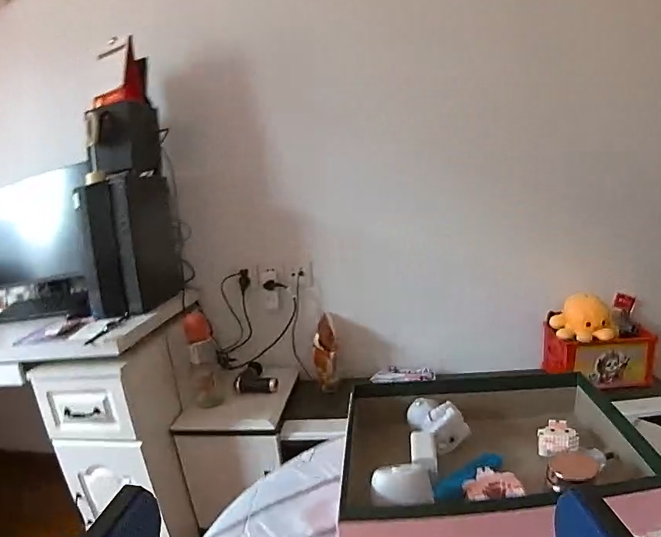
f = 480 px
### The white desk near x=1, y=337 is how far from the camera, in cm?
Approx. 116.4 cm.

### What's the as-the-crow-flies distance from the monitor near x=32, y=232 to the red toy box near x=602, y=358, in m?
Approx. 1.802 m.

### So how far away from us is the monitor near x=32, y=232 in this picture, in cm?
Approx. 135.1 cm.

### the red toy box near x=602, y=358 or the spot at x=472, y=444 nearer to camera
The spot at x=472, y=444.

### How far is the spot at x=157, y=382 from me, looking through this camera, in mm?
Approx. 1129 mm.

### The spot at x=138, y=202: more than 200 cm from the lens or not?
Nope.

